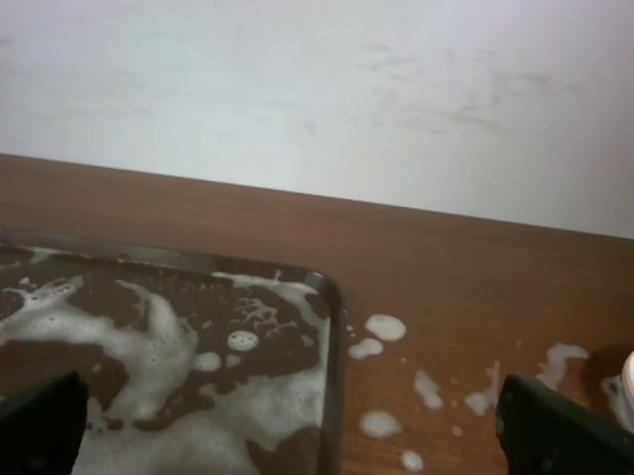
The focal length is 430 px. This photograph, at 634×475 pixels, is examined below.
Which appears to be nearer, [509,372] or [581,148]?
[509,372]

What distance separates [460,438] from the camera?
0.29 metres

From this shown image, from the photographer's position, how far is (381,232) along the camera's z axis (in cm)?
54.7

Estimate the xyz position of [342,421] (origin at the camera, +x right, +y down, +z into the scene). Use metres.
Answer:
(0.017, 0.123, 0.286)

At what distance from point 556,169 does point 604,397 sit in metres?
0.34

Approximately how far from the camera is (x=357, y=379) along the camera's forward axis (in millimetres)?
327

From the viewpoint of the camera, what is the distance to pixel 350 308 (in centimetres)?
40.2

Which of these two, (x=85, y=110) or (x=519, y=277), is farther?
(x=85, y=110)

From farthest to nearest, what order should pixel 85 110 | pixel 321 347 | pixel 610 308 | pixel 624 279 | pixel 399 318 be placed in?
pixel 85 110, pixel 624 279, pixel 610 308, pixel 399 318, pixel 321 347

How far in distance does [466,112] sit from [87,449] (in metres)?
0.54

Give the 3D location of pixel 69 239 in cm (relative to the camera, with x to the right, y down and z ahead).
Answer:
(-26.2, 0.2, 43.5)

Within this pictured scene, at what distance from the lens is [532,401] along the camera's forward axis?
8.5 centimetres

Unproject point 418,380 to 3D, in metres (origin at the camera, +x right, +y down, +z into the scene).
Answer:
(0.077, 0.110, 0.333)

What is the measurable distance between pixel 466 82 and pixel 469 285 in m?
0.26

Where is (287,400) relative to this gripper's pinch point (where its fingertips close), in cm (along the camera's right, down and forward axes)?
(-1.5, 7.9, 20.3)

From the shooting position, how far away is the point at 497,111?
55.7cm

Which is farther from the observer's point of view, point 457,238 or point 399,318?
point 457,238

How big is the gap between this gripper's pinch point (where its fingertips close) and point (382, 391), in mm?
244

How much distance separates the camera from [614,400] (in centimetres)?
33.9

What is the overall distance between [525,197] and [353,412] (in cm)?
43.6

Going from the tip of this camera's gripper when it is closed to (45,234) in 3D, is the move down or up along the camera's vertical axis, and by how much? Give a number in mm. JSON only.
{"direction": "up", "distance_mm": 38}

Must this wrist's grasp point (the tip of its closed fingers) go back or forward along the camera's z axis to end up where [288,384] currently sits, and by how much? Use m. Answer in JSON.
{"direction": "forward", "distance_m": 0.215}

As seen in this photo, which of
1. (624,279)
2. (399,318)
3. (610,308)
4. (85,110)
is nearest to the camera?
(399,318)

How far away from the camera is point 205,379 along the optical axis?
0.31 metres

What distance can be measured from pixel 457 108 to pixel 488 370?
345 mm

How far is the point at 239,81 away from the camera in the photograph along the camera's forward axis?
22.36 inches

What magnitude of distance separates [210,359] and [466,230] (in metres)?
0.39
